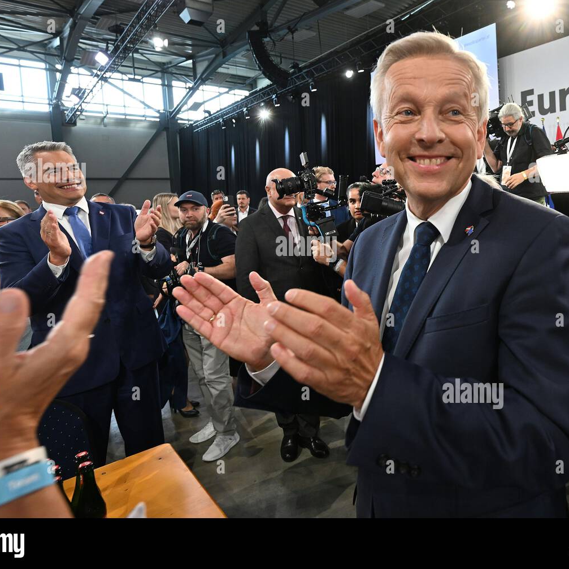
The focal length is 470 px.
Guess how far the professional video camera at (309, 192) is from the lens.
2652 mm
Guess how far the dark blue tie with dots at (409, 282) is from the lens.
1017 mm
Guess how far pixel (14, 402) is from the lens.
584 mm
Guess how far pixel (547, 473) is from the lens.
832 mm
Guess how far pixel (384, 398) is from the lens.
775 mm
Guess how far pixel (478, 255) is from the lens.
941 mm
